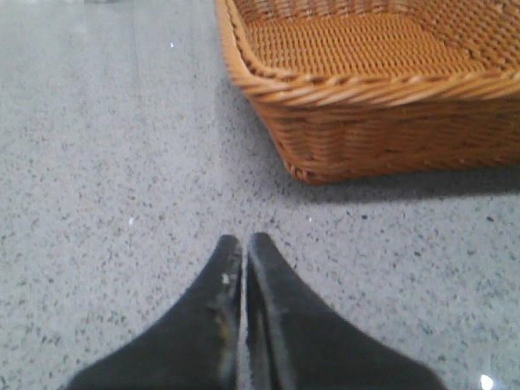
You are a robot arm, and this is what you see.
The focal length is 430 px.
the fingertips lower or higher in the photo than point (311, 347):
higher
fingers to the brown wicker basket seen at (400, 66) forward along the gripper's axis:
24.6 cm
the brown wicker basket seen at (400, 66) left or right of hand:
right
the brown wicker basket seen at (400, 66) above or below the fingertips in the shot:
above
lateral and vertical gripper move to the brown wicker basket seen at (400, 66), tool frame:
12.9 cm to the right / 2.4 cm up
